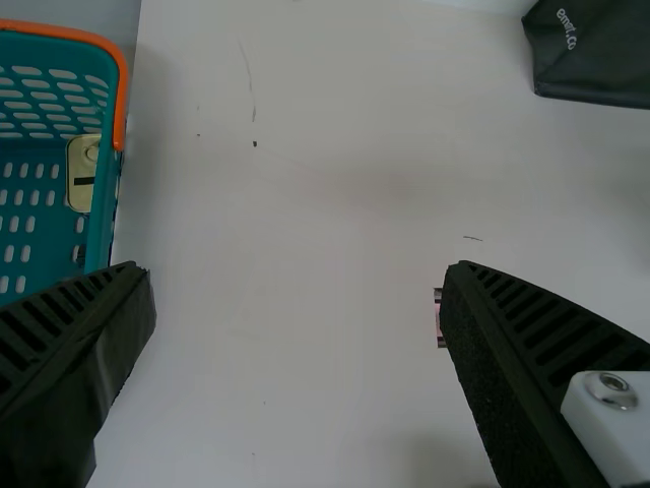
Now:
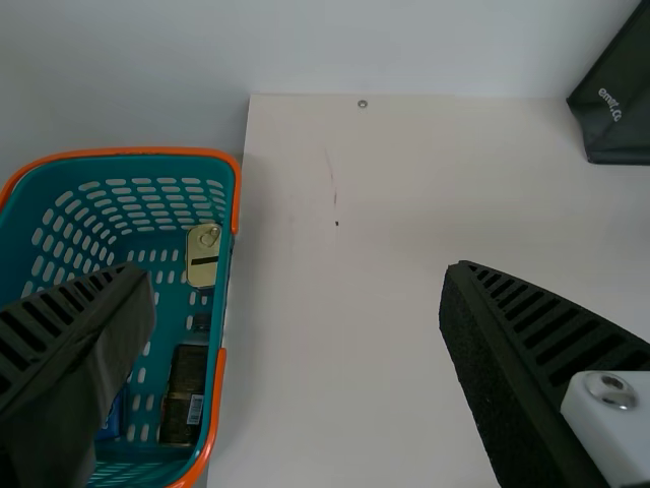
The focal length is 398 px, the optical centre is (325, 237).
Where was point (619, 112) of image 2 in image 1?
[574, 39]
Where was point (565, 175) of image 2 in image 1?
[509, 106]
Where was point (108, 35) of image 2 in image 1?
out of view
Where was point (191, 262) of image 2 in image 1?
[73, 182]
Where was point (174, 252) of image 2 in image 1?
[53, 168]
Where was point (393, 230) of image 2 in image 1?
[320, 155]
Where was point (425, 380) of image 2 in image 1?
[344, 324]
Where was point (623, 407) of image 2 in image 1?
on the gripper
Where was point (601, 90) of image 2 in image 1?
[560, 11]
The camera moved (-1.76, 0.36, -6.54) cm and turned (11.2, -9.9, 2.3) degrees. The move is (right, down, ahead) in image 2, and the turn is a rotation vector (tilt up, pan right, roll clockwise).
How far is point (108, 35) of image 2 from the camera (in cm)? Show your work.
Same point in image 1: out of view, so can't triangulate
Estimated depth ≈ 51.0 cm
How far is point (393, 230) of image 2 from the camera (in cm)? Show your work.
Same point in image 1: (320, 155)
Lens distortion: small
With the camera's turn undone = (320, 155) rotated by (-11.2, 9.9, -2.3) degrees = (387, 232)
Shift in x = 387 - 393 = -6 px, too small to triangulate
Estimated depth ≈ 50.0 cm
